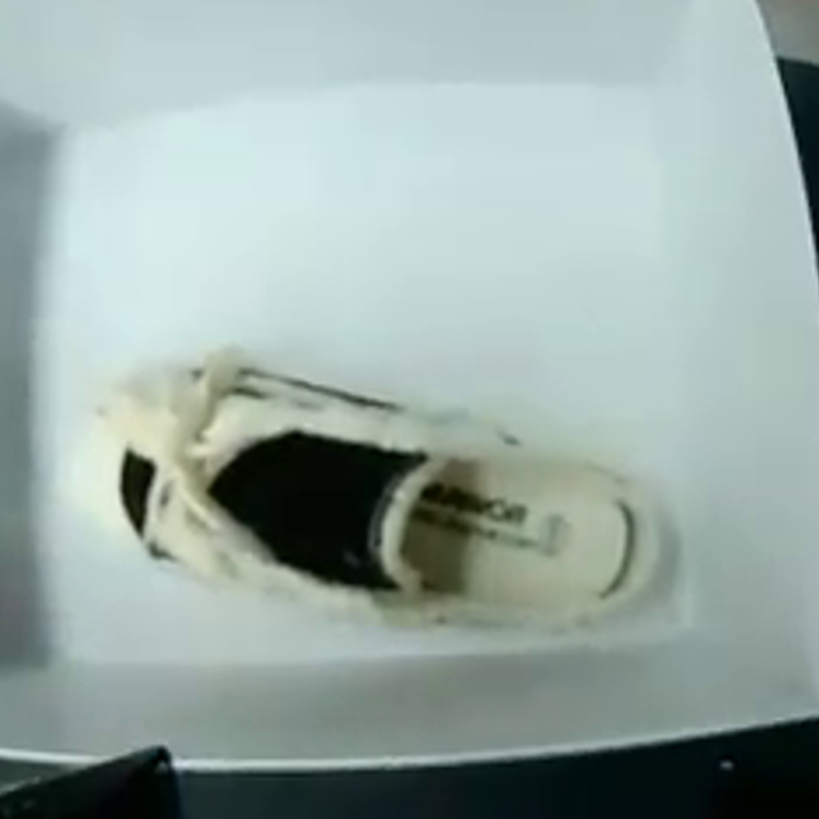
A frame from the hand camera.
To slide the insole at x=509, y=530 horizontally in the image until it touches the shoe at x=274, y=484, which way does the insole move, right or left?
left
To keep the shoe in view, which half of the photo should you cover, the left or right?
right
